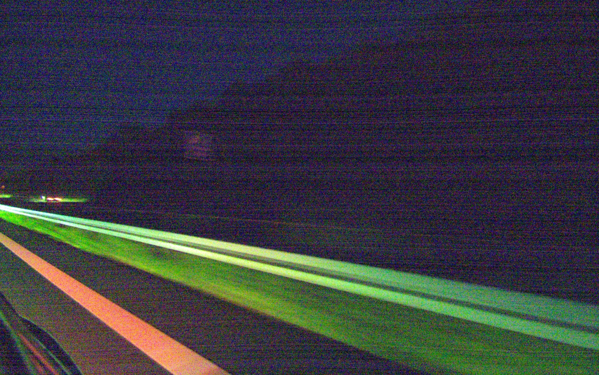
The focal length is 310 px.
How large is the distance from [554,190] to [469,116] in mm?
7183

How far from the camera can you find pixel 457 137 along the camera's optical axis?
24777 millimetres

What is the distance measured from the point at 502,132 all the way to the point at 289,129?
71.8 ft

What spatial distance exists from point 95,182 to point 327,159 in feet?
224

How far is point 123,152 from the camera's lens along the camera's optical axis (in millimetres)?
67005

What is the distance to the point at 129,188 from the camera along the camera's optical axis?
2619 inches

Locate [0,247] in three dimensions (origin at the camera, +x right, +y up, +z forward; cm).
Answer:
(-839, -167, 887)

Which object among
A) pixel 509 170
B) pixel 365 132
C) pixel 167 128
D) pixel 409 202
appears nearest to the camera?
pixel 509 170

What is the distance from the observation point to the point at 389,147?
2769 cm

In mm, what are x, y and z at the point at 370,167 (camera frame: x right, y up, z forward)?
(6995, 1722, 28797)

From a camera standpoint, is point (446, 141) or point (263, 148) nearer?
point (446, 141)

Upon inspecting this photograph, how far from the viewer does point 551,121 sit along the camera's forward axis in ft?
66.6

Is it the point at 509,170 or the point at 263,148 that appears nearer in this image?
the point at 509,170

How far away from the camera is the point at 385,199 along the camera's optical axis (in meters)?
27.8

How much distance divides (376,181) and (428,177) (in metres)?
4.64

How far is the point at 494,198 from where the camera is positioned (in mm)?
22676

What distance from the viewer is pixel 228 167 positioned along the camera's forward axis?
3953 centimetres

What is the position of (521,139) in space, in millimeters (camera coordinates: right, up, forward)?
(16943, 3368, 23236)

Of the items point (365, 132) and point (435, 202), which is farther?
point (365, 132)

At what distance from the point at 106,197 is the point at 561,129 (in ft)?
261

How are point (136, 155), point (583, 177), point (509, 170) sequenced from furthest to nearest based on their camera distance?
point (136, 155) > point (509, 170) > point (583, 177)

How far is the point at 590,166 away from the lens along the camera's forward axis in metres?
19.0

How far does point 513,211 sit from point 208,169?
3641 cm
